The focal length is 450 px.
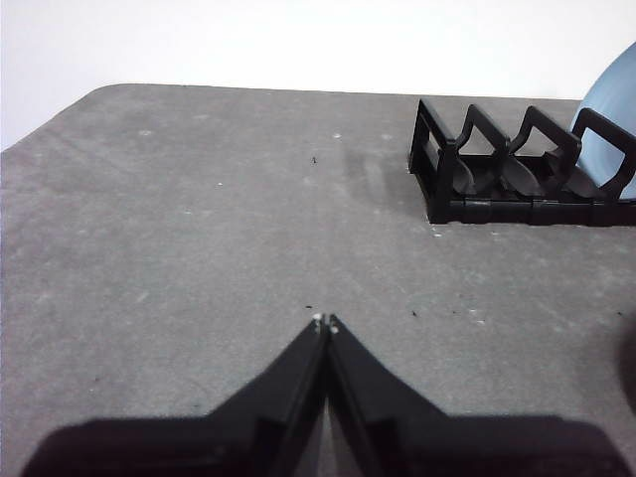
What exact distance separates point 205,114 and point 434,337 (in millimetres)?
482

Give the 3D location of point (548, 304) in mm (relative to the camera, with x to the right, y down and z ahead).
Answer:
(157, 46, 319)

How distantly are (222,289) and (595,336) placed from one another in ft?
0.826

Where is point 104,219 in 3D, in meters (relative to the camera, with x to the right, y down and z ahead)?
(-0.191, -0.017, 0.393)

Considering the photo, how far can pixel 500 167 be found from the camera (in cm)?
44.8

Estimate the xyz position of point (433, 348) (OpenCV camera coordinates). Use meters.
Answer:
(0.068, 0.068, 0.282)

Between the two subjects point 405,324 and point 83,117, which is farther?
point 83,117

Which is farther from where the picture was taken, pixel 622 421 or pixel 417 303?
pixel 417 303

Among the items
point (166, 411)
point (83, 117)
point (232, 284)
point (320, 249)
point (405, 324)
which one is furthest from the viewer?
point (83, 117)

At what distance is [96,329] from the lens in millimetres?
284

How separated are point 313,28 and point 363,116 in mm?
186

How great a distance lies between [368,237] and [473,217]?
4.01 inches

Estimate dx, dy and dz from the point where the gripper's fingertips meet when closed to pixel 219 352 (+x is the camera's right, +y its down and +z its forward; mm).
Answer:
(-64, 41, 140)

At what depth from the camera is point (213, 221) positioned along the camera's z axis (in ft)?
1.304

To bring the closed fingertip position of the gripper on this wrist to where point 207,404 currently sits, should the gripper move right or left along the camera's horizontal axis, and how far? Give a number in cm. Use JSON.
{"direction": "left", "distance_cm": 6.3}

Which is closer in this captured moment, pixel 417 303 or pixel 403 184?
pixel 417 303

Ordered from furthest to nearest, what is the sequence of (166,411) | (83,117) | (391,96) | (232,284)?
(391,96), (83,117), (232,284), (166,411)

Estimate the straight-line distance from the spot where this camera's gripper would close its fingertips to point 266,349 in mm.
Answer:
153

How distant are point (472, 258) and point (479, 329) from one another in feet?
0.264

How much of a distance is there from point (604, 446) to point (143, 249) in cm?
35.1

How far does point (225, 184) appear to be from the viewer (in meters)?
0.459

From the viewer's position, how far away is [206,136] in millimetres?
565

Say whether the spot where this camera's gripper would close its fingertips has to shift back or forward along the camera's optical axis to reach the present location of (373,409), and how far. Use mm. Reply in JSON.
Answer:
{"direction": "back", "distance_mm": 53}

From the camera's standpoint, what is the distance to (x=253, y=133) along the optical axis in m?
0.582

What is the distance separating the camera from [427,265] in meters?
0.354

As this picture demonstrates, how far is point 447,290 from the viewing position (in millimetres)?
330

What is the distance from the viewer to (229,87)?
757 millimetres
